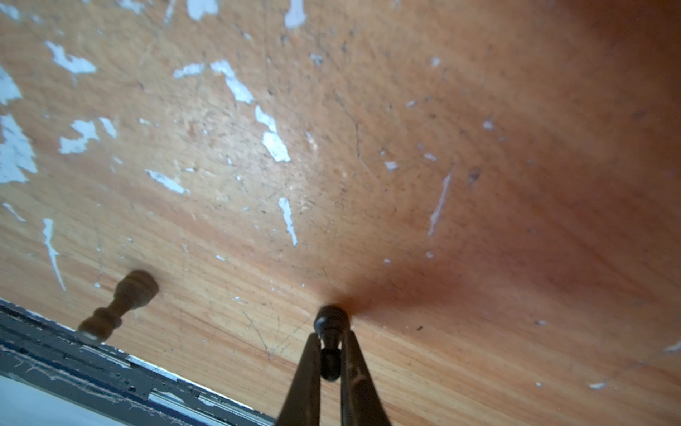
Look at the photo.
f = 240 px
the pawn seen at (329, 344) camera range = 95 mm
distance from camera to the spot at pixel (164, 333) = 136 mm
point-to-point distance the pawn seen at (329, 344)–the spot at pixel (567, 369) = 102 mm
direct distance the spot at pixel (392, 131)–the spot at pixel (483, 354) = 102 mm
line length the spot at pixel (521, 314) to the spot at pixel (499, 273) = 22 mm
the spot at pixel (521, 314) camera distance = 96 mm
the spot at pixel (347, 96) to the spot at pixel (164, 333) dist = 156 mm
